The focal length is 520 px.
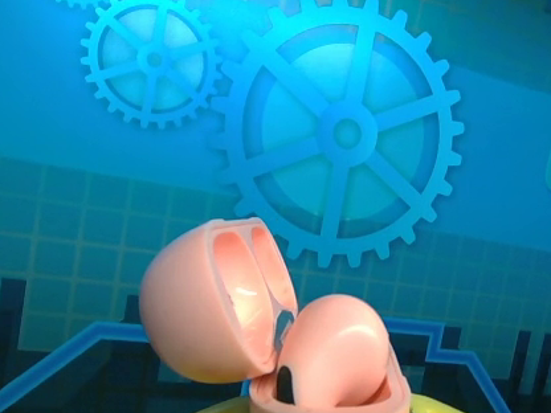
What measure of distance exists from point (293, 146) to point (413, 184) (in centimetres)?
14.8

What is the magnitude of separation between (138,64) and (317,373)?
47.6cm

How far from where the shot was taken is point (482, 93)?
0.59 metres

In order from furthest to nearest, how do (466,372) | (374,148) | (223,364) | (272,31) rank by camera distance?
1. (466,372)
2. (374,148)
3. (272,31)
4. (223,364)

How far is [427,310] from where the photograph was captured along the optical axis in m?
0.59

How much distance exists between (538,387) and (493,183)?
28.7cm

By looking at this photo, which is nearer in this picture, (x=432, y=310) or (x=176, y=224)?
(x=176, y=224)

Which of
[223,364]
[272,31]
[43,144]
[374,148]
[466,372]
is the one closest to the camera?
[223,364]

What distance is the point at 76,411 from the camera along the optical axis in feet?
1.66

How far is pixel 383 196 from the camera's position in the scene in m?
0.57

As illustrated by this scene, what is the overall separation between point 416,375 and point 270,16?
1.425ft

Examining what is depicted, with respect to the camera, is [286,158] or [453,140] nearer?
[286,158]

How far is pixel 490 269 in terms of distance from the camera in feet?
2.01

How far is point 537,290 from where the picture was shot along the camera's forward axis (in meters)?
0.63

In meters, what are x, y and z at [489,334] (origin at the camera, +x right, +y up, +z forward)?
(0.270, -0.161, 0.620)

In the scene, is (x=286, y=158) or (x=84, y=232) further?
(x=286, y=158)

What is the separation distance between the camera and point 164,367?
523 mm

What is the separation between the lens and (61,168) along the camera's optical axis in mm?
489

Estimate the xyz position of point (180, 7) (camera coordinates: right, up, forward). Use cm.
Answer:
(-8.7, 18.6, 50.4)

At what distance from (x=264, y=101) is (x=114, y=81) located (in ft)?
0.46

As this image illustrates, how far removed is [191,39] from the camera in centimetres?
50.8

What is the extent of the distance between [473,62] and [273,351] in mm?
590

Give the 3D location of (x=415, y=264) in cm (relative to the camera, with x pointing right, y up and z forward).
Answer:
(16.3, -6.7, 58.7)
